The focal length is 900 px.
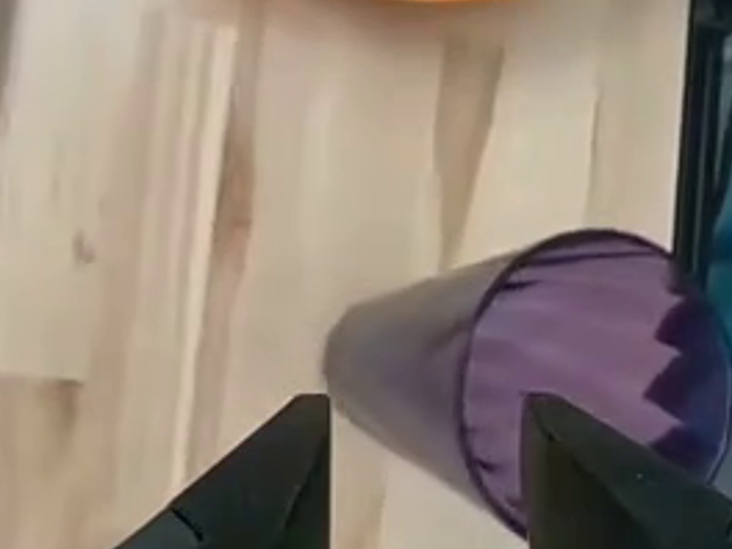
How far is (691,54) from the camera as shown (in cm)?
46.8

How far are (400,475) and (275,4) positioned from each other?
0.214 meters

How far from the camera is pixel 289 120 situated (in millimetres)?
390

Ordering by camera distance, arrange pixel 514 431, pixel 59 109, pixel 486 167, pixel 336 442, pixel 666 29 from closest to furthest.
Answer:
1. pixel 514 431
2. pixel 59 109
3. pixel 336 442
4. pixel 486 167
5. pixel 666 29

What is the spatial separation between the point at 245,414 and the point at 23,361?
0.091 m

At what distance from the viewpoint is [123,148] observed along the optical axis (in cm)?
36.5

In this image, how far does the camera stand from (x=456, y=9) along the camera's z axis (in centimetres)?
42.1

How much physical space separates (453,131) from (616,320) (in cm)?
17.5

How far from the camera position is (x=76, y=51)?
1.182 feet

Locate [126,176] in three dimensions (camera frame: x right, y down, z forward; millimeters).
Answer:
(-98, -40, 364)

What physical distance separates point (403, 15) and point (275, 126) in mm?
81

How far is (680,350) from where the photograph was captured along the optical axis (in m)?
0.263

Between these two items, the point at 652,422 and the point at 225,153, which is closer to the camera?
the point at 652,422

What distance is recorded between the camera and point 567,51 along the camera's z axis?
0.440 metres

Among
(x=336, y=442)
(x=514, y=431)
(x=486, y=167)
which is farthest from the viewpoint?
(x=486, y=167)

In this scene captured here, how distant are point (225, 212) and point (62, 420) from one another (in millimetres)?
107

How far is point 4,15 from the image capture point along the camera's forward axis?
13.83 inches

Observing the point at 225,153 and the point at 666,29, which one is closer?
the point at 225,153

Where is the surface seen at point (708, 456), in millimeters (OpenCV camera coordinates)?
(100, 53, 262)

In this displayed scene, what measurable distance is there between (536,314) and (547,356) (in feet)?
0.041

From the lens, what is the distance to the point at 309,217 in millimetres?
390

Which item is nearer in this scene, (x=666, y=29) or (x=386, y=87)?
(x=386, y=87)

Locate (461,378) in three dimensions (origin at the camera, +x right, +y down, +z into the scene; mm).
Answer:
(25, 28, 240)
